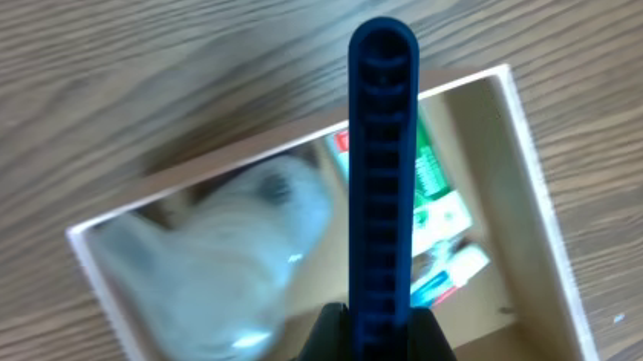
Tell me how far into the scene the spot at <261, 295> sits, measured from the camera. [cm]
=> 15.3 centimeters
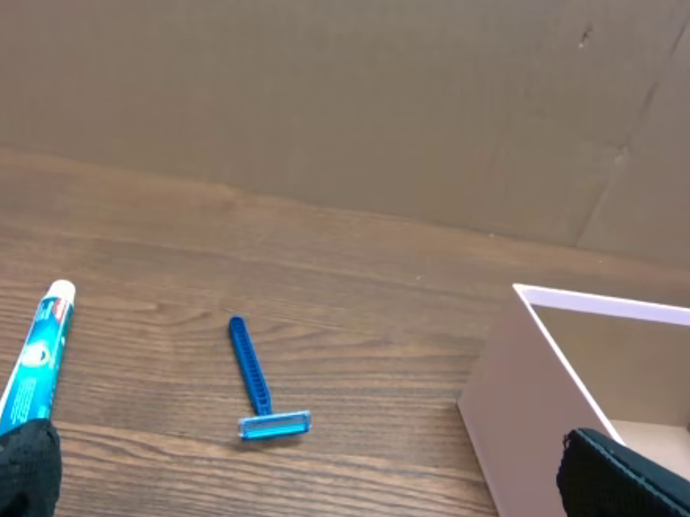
Tell me how far into the scene the spot at <384, 294> sits, measured from the camera. [cm]
=> 47.4 centimeters
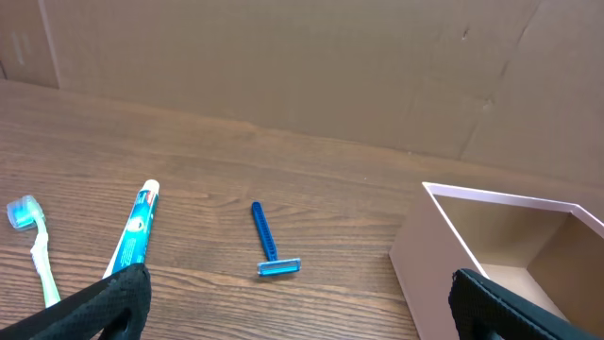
Tell me how far into the scene the spot at <403, 267> sits, measured from the camera. [cm]
=> 32.4 centimeters
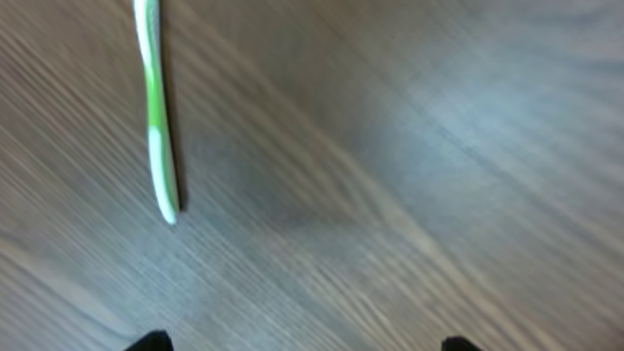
Tell me how far into the scene the spot at <239, 339> sits, measured from the camera. [cm]
=> 24.8 centimeters
